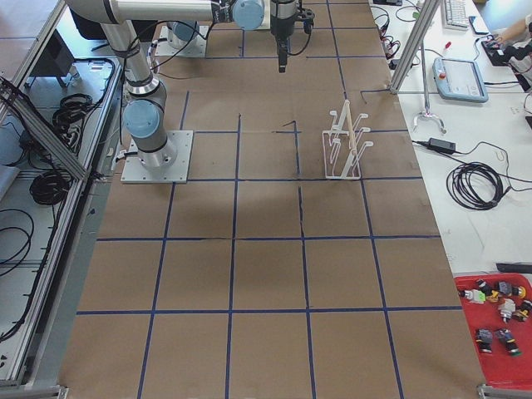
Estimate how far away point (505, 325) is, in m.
0.97
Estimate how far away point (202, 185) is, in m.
1.17
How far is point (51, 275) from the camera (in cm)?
168.3
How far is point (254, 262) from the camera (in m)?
1.02
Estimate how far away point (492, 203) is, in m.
1.19
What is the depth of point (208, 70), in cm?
150.0
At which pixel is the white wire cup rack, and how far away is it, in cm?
(344, 147), 123.7 cm
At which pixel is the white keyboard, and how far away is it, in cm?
(454, 17), 176.1 cm
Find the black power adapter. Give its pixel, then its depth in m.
(435, 143), 1.331 m
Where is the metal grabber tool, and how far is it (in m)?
(427, 113), 1.432 m
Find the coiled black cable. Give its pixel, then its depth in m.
(475, 184), 1.238 m
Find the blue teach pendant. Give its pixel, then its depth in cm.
(456, 78), 151.5 cm
